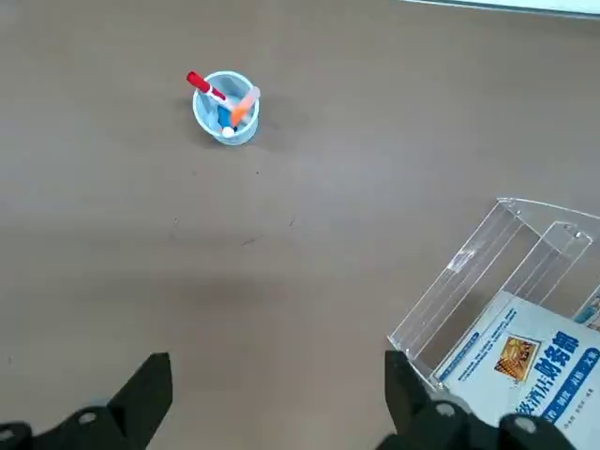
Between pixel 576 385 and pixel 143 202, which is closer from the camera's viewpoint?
pixel 576 385

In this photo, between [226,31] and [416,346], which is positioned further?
[416,346]

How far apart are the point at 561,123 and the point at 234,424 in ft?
2.553

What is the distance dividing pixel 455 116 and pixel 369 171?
0.573ft

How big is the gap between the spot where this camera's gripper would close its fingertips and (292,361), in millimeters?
509

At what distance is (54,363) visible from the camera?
23.84 inches

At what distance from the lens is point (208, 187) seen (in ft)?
1.975

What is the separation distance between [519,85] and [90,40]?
2.354ft

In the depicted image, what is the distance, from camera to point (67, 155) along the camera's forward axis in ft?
1.917

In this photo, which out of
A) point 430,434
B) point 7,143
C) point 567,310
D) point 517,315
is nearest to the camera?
point 430,434

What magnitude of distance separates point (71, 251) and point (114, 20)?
381 mm

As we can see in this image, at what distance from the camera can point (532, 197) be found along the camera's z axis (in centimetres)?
63.6

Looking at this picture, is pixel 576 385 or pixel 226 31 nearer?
pixel 576 385

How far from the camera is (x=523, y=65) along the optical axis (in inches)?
24.38

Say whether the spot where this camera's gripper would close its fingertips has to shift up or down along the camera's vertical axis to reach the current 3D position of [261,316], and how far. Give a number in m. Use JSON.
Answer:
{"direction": "down", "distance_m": 0.099}

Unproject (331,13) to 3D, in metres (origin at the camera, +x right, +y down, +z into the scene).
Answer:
(0.050, -0.351, 0.594)

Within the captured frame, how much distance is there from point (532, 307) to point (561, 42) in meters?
0.461

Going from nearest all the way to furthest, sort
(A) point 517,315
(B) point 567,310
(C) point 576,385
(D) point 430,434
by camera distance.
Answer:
(D) point 430,434 → (C) point 576,385 → (A) point 517,315 → (B) point 567,310

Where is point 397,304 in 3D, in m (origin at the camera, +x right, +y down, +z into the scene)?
(0.168, 0.136, 0.635)

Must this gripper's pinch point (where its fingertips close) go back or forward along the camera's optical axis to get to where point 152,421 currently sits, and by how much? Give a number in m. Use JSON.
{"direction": "back", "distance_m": 0.034}

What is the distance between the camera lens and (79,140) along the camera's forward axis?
58.4 cm

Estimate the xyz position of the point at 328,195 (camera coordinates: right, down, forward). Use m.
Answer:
(0.046, -0.053, 0.615)

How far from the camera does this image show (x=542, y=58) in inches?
24.42

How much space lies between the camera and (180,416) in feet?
2.055

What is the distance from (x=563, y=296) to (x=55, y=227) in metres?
0.888

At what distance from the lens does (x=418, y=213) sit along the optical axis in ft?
2.055

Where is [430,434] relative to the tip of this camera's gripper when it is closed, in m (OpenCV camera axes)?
(0.039, -0.005, -0.070)
